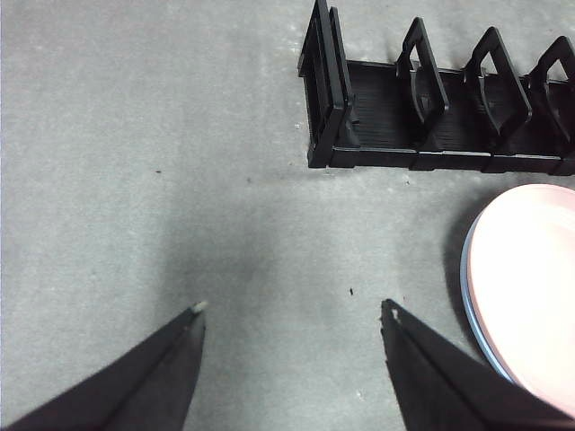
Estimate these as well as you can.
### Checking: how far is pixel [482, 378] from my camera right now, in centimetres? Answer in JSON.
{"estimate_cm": 7.9}

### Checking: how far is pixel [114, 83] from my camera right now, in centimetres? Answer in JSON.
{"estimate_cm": 35.9}

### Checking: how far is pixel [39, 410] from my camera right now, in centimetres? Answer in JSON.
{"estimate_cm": 7.2}

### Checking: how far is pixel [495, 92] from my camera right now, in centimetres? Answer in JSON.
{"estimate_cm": 43.0}

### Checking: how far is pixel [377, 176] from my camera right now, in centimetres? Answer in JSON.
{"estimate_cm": 37.0}

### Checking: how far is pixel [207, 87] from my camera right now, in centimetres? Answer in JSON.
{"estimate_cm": 37.8}

